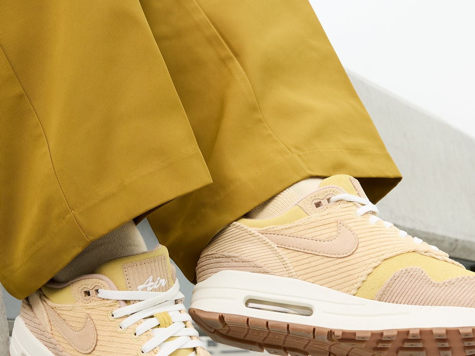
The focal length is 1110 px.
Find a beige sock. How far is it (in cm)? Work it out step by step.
Pixel: (104, 251)
Endpoints: (52, 279), (138, 233)
Apparent span = √((138 - 52)² + (279 - 233)²) = 98 px
Physical span ≈ 7.5 cm
Depth = focal length × physical span / apparent span = 1110 × 7.5 / 98 = 84.9 cm
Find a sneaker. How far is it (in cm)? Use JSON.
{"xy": [355, 291], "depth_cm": 86.4}
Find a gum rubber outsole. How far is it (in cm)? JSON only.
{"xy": [375, 343], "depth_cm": 84.2}
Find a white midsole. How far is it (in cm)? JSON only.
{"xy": [329, 306], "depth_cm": 85.8}
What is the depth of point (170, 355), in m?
0.83
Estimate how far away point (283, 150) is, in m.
0.92
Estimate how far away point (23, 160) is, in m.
0.82
